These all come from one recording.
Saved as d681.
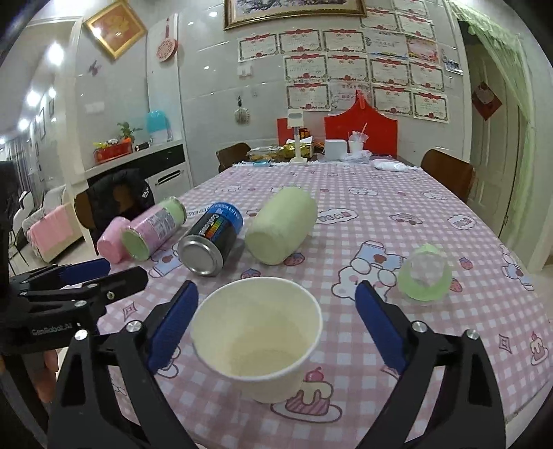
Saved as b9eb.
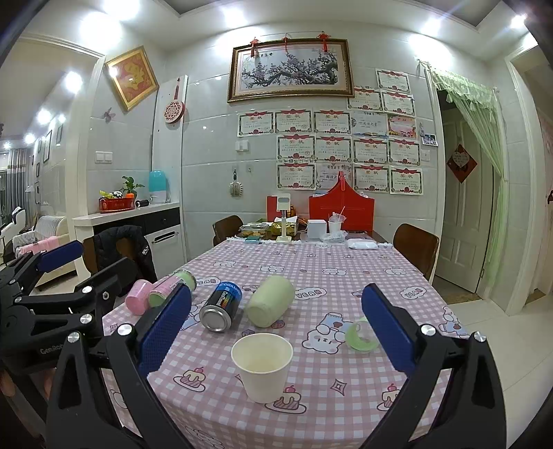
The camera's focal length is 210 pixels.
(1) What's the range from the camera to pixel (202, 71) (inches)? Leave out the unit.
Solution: 56.8
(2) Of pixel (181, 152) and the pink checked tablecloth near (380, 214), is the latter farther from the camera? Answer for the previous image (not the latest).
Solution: no
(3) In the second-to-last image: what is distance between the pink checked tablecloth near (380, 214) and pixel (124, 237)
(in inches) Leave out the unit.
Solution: 18.7
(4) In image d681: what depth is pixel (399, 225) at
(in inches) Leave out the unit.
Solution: 13.7
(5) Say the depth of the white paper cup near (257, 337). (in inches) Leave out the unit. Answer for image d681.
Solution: 5.9
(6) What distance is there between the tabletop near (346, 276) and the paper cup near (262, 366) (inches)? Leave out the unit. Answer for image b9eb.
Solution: 17.2
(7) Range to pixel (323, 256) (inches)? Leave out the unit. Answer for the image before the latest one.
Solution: 11.5
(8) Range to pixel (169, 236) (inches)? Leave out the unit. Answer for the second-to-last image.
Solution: 13.9
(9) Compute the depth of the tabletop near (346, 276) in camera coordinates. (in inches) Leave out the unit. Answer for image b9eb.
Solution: 24.5
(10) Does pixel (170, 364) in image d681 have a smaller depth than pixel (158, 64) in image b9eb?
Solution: yes
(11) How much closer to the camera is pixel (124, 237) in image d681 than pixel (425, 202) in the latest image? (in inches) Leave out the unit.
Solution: 39.6
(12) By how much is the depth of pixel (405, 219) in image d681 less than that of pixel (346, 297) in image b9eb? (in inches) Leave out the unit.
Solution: 5.5
